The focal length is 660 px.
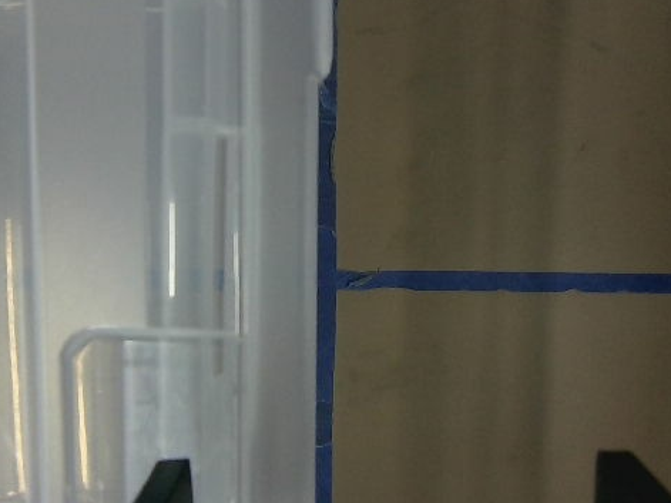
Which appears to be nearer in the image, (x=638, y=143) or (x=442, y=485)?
(x=638, y=143)

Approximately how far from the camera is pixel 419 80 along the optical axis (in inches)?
12.24

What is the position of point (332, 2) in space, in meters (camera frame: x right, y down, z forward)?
(-0.001, -0.117, 0.305)

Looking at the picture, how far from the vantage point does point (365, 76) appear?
310 mm

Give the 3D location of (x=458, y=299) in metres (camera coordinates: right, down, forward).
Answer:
(0.061, 0.024, 0.326)

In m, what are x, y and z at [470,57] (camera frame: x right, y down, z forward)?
(0.064, -0.092, 0.309)

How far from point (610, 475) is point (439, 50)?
0.729ft

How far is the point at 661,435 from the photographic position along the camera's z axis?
33.6 centimetres

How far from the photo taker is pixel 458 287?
0.33 metres

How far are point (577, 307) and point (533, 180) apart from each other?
0.221 feet

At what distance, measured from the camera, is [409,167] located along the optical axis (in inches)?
12.46

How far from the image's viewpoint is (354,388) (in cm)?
33.2

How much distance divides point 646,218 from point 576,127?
5.7 centimetres

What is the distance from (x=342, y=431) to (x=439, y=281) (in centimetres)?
9.0

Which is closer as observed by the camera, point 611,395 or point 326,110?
point 326,110

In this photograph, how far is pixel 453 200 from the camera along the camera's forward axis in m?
0.32

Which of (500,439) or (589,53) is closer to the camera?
(589,53)

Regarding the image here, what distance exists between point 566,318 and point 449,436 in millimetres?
83

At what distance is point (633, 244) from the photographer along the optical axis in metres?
0.32

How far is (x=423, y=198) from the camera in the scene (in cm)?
31.9

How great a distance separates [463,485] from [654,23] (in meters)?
0.25
